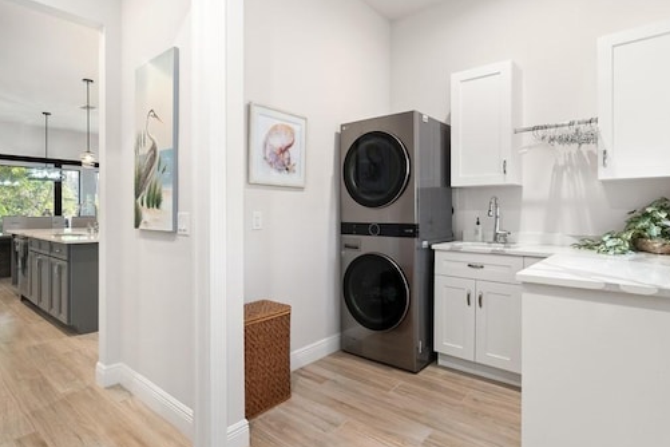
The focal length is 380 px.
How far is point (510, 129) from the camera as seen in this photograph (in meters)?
2.72

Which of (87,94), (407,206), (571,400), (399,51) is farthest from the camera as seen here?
(87,94)

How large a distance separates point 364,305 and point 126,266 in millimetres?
1666

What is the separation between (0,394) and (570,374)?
3051 millimetres

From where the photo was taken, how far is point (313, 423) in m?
2.02

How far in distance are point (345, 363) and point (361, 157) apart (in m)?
1.55

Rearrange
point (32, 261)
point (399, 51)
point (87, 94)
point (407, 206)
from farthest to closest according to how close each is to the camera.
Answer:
point (87, 94) > point (32, 261) > point (399, 51) > point (407, 206)

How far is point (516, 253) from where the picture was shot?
7.88ft

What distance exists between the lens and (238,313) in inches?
69.7

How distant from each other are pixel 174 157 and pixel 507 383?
8.09 ft

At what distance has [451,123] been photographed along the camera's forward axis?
297 centimetres

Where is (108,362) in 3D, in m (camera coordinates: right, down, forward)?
(-1.45, 0.89, 2.43)

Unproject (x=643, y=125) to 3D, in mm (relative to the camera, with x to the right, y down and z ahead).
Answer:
(1760, -559, 2182)

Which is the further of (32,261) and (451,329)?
(32,261)

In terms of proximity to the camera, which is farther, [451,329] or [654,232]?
[451,329]

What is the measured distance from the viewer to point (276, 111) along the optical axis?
2.58m

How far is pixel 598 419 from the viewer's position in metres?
1.27

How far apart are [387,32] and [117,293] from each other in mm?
3199

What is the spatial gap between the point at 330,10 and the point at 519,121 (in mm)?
1706

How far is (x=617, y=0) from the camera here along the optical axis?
2575 mm

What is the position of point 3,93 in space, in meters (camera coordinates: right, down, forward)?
(-4.74, -1.86, 5.45)

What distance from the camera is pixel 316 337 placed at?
2.91m
